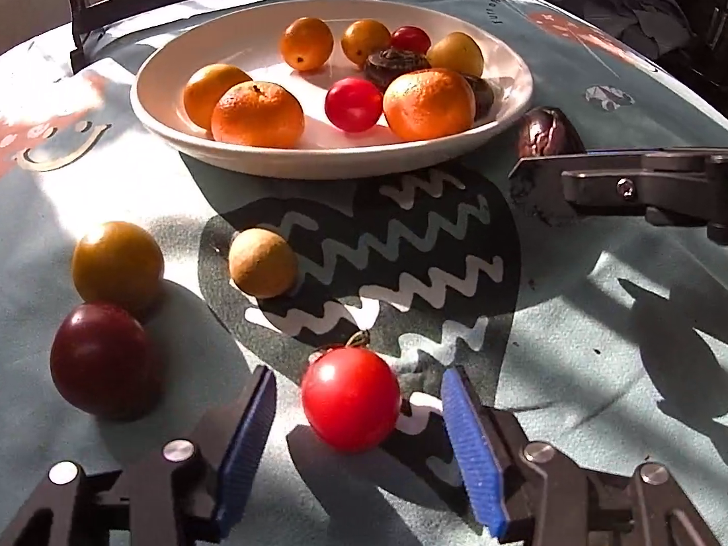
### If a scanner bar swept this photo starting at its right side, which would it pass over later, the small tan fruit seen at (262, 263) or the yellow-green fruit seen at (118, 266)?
the yellow-green fruit

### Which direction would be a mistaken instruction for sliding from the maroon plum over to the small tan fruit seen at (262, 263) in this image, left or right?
left

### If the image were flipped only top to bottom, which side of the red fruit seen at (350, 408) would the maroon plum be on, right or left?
left

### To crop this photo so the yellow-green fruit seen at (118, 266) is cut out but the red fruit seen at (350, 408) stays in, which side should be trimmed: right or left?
left

